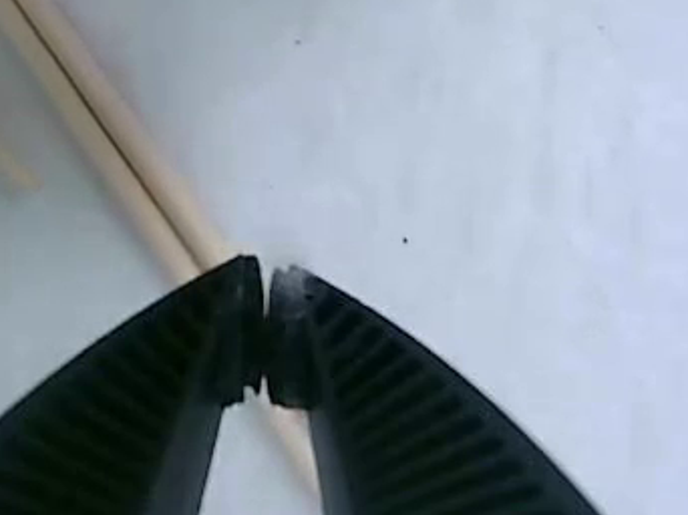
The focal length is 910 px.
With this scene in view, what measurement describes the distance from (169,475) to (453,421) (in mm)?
32

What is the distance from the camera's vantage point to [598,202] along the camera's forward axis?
181mm

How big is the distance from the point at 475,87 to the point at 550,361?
0.055 metres

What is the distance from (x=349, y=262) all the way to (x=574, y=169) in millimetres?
48

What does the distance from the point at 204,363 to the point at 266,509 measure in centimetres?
8.0

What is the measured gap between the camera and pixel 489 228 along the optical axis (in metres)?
0.181

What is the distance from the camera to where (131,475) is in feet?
0.309

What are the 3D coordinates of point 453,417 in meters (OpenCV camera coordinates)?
(0.012, 0.018, 0.106)

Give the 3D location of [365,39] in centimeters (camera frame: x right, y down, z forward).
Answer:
(0.4, -4.3, 17.7)

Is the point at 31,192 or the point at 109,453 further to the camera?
the point at 31,192

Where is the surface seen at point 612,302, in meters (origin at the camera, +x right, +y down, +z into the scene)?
(0.052, 0.008, 0.183)

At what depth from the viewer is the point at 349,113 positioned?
6.99 inches

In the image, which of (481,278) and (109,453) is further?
(481,278)

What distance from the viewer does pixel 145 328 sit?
11.9 cm

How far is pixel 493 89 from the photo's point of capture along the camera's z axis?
17.8 centimetres

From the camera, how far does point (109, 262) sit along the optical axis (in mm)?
178

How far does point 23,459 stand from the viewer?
0.095 m

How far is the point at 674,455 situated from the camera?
7.33 inches

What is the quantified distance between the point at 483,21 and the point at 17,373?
0.377ft

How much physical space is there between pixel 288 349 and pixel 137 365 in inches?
0.88

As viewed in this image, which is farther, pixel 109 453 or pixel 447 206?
pixel 447 206
